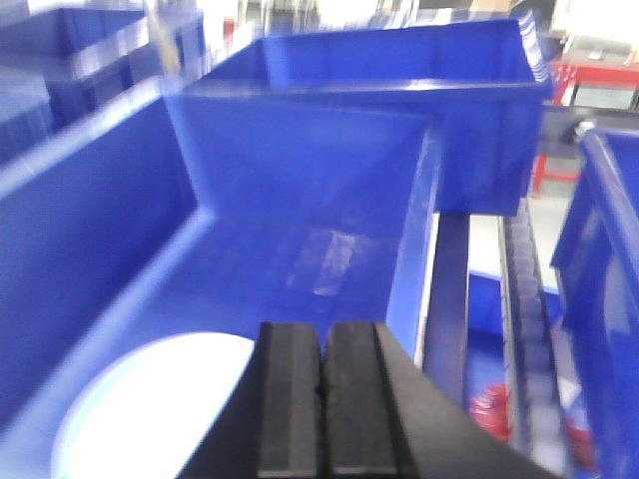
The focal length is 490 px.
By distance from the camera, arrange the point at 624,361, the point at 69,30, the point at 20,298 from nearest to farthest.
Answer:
the point at 624,361
the point at 20,298
the point at 69,30

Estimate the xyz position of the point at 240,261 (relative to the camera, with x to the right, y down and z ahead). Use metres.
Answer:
(-0.096, 0.047, 0.600)

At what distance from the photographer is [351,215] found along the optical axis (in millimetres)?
630

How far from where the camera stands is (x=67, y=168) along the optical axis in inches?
18.52

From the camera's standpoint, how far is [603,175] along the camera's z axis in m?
0.421

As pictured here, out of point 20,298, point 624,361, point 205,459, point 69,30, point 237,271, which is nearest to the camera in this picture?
point 205,459

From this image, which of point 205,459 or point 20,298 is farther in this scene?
point 20,298

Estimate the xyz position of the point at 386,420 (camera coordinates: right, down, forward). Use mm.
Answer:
(11, 33, 83)

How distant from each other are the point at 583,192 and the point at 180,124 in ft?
1.505

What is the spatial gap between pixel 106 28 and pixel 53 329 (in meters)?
0.818

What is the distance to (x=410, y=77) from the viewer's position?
0.865 metres

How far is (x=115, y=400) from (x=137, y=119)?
1.025ft

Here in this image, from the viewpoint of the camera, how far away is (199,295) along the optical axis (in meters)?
0.551

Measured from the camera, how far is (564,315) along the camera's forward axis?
0.506 metres

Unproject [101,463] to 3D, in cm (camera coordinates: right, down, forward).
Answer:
(-15.4, 17.0, 35.5)

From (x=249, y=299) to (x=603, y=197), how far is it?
0.351 m

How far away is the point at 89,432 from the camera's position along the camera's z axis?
0.373 meters

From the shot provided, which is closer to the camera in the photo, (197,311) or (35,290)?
(35,290)

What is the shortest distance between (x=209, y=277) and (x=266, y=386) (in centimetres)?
50.3

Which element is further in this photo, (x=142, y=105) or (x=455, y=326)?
(x=142, y=105)

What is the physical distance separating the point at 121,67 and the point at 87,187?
11.49 inches

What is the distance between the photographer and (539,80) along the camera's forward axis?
1.775ft

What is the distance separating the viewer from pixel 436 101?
554mm
